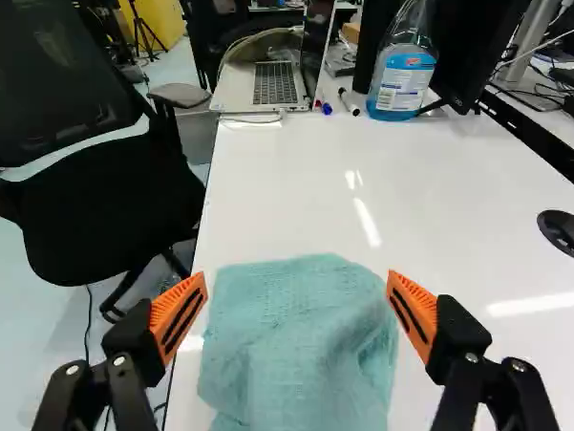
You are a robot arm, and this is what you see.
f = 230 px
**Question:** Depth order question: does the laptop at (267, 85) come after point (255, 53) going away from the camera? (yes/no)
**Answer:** No.

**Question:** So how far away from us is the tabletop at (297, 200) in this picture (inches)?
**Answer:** 13.2 in.

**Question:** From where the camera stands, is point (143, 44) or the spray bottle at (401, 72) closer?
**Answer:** The spray bottle at (401, 72).

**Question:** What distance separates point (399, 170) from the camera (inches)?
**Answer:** 14.9 in.

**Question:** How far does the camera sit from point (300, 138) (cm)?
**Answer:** 45.2 cm.

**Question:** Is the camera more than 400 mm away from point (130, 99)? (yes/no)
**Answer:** Yes.

